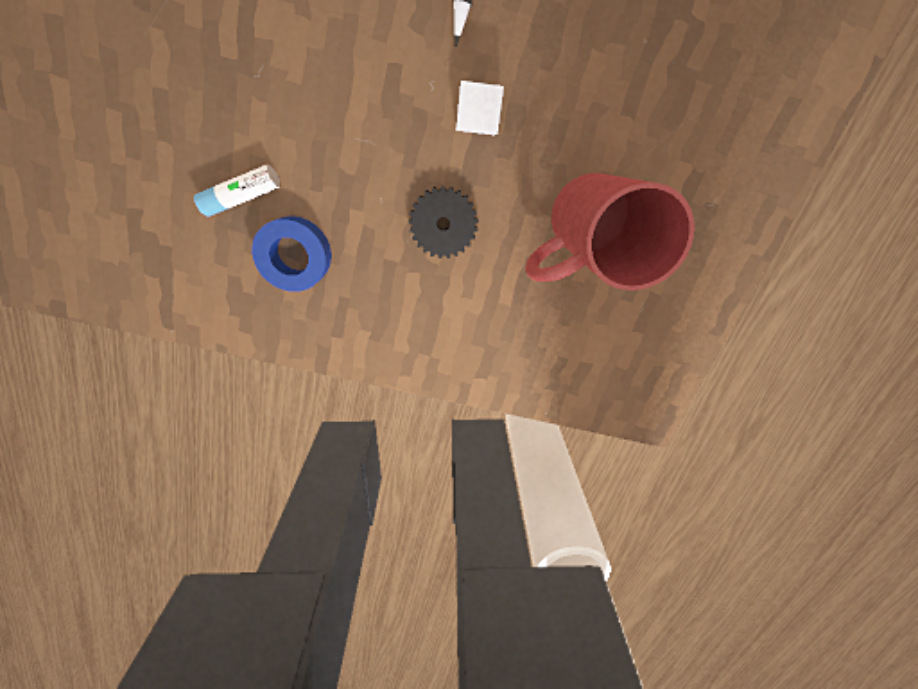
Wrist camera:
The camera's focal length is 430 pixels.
[INFO] required end effector move to reach the cube at (479, 108): 0.031 meters right, then 0.087 meters up, then 0.256 meters forward
[INFO] L/R of the battery at (237, 191) w.r.t. gripper: left
[INFO] required lateral move for point (147, 280): left
[INFO] distance from fingertips to the mug at (623, 234): 0.310 meters
[INFO] fingertips to the gear at (443, 209): 0.004 meters right, then 0.017 meters up, then 0.271 meters forward
